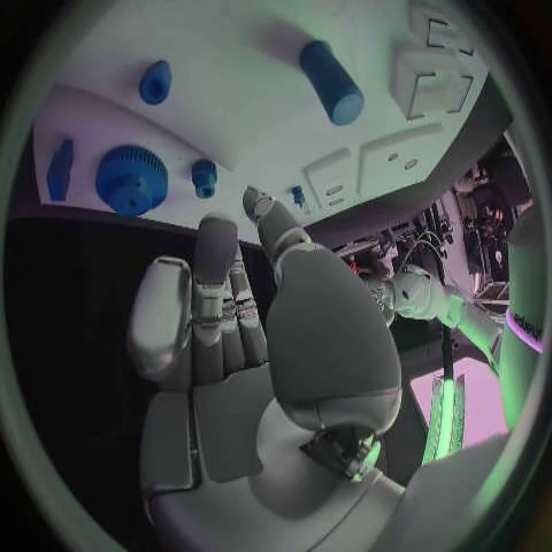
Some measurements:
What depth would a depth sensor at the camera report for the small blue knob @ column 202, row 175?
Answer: 103 mm
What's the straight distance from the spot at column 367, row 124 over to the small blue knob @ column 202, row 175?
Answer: 145 mm
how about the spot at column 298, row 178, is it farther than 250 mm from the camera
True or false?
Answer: false
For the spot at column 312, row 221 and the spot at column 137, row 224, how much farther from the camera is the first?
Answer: 169 mm
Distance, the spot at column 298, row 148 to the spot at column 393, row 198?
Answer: 276 mm
